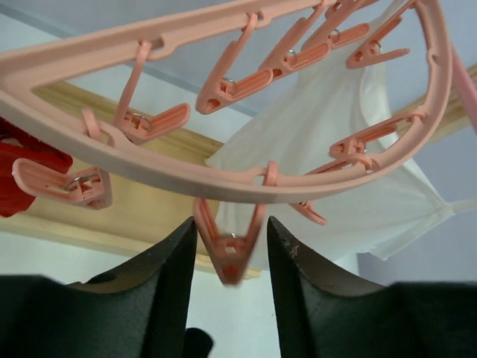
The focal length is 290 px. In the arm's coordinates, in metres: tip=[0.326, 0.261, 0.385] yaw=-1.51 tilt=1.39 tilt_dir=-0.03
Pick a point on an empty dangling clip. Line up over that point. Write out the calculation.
Empty dangling clip: at (229, 257)
Going straight down, the gripper lands at: (231, 221)
Error right in the image ≈ -0.005 m
Error up in the image ≈ -0.022 m
Image right, in the arm's axes = (cos(yaw), sin(yaw)) = (cos(-1.51), sin(-1.51)) = (0.061, -0.998)
Image up, in the arm's axes = (-sin(yaw), cos(yaw)) = (0.998, 0.061)
Move = error right × image right + error up × image up = -0.005 × (0.061, -0.998) + (-0.022) × (0.998, 0.061) = (-0.022, 0.004) m
Goal = tip + move = (0.326, 0.261) + (-0.022, 0.004) = (0.304, 0.265) m
Distance to move = √((-0.022)² + 0.004²) = 0.022 m
Lined up already (within 0.02 m)? 0.022 ≥ 0.02, so no
